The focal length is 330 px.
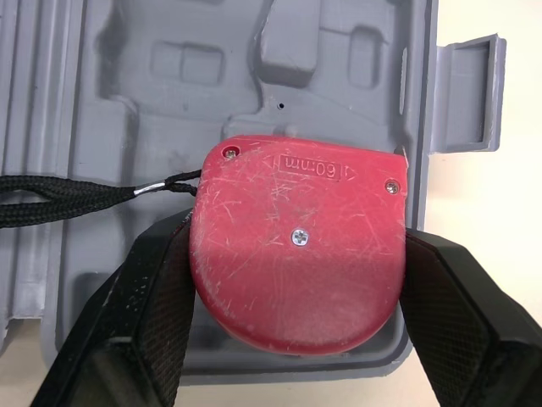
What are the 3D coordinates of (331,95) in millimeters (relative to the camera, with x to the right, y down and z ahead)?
(22, -40, 120)

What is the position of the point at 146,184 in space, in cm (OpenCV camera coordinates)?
(-3.9, -0.7, 10.3)

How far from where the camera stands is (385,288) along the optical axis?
0.273 ft

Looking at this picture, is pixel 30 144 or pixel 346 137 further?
pixel 346 137

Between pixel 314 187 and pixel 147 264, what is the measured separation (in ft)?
0.151

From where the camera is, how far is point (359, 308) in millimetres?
81

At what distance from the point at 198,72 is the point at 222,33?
16 millimetres

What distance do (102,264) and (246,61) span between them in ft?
0.268

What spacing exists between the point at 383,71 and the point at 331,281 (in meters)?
0.085

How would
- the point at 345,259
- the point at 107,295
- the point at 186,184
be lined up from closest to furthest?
the point at 107,295 < the point at 345,259 < the point at 186,184

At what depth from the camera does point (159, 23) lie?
110 millimetres

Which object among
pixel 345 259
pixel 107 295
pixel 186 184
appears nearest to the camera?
pixel 107 295

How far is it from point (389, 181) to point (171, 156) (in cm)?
6.9

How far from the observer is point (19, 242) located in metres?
0.089

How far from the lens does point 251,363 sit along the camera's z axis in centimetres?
10.6

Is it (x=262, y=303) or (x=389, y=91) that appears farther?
(x=389, y=91)

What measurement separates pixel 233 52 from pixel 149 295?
8.9cm

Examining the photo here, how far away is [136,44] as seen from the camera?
0.108 metres

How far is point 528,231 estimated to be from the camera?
0.503ft

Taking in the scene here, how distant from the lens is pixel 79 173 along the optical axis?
9.7 cm

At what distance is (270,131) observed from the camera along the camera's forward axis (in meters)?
0.114

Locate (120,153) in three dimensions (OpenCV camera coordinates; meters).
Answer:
(-0.045, -0.016, 0.099)

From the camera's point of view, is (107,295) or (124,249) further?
(124,249)
